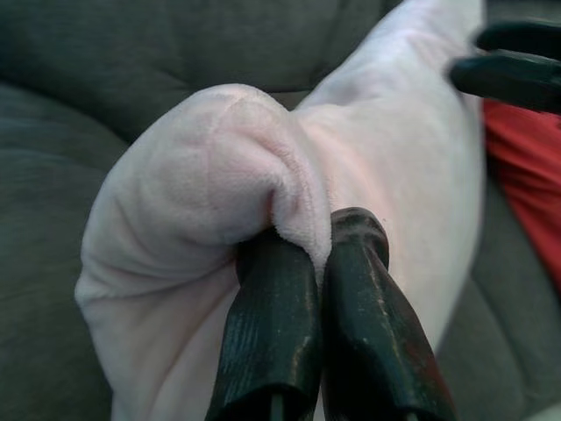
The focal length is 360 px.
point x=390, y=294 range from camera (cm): 6.3
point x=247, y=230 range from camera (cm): 7.4
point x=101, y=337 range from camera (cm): 11.7
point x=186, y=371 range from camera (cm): 10.8
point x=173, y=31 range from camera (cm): 50.3
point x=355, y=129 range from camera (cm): 15.9
